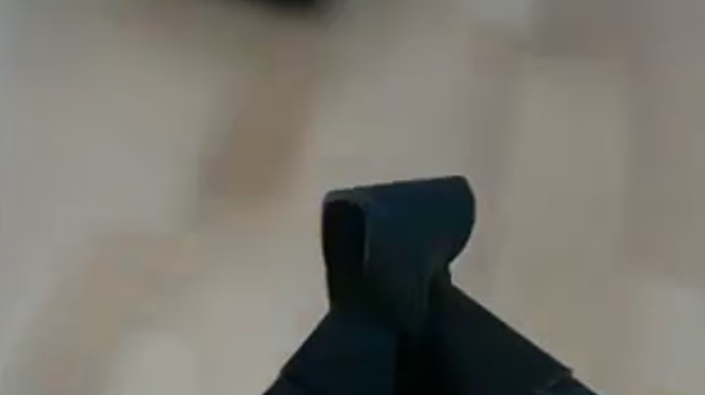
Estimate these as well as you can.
**How far is the surface at (x=469, y=23) from me, looking through this camera? Report lengths in centimeters.**
37.9 cm

**At what distance from the camera does the surface at (x=574, y=162) appear? Report lengths in centimeters.**
33.0 cm

**What depth does the camera see the surface at (x=535, y=152) at? Report lengths in centimeters.**
33.6 cm

